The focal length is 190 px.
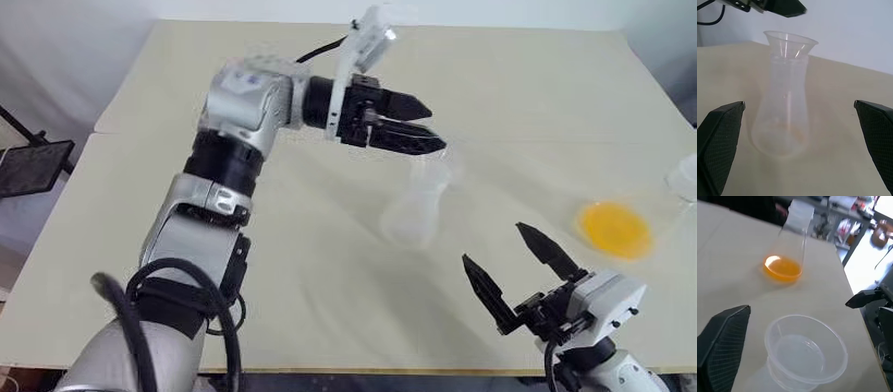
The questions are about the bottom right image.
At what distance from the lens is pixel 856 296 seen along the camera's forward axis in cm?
27.9

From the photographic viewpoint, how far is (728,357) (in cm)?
7.1

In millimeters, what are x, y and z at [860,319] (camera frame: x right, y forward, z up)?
(153, 437, -59)

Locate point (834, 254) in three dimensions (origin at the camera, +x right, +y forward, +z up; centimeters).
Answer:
(14.8, 69.8, 14.8)

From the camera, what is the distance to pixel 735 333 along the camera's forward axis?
3.16 inches

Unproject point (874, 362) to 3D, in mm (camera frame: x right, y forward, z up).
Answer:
(152, 352, -133)

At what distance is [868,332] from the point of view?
1.348ft

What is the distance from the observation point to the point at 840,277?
55.7cm

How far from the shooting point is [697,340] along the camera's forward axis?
63 millimetres

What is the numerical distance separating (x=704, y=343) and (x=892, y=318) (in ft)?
0.267

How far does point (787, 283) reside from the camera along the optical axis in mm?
454

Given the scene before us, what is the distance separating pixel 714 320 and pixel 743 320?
0.020 m

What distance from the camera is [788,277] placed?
45.1 centimetres

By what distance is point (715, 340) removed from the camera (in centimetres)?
6.3

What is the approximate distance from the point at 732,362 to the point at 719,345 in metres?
0.015
